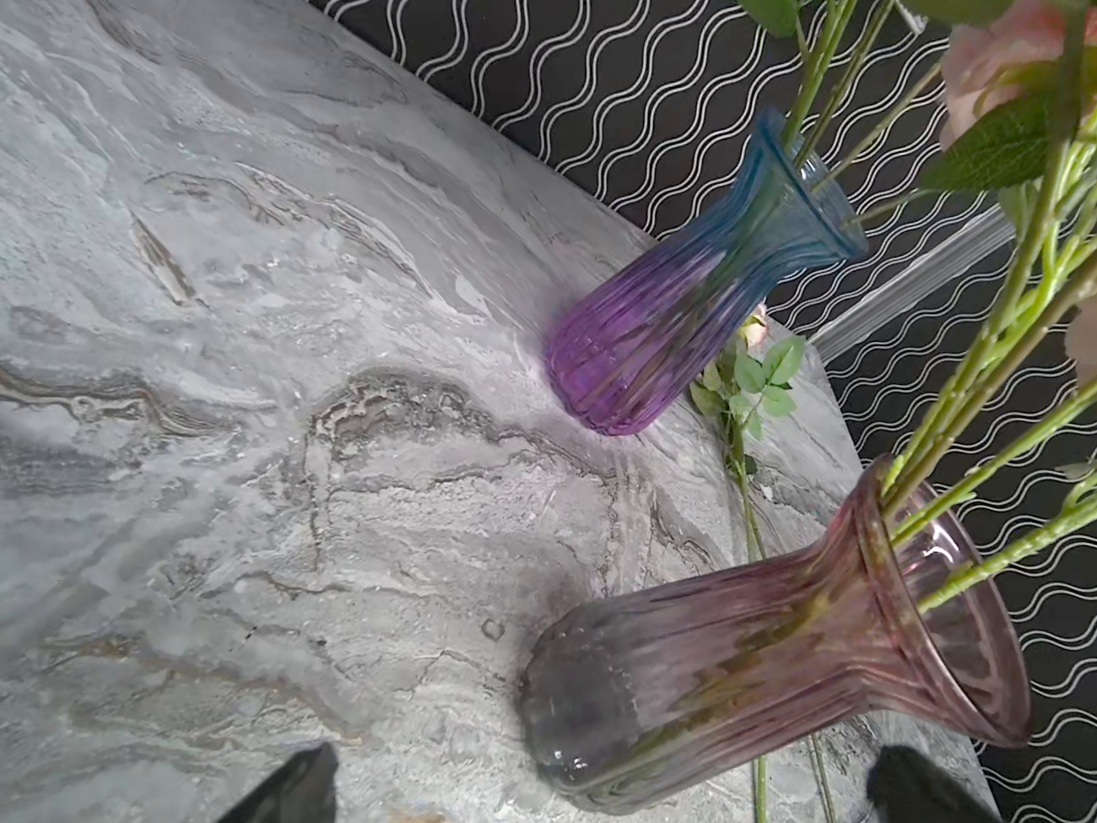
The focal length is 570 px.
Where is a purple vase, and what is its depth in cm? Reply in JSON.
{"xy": [687, 675], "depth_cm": 23.9}
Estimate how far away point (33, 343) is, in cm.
23.4
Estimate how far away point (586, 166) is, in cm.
64.1
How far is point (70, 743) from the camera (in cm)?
19.1
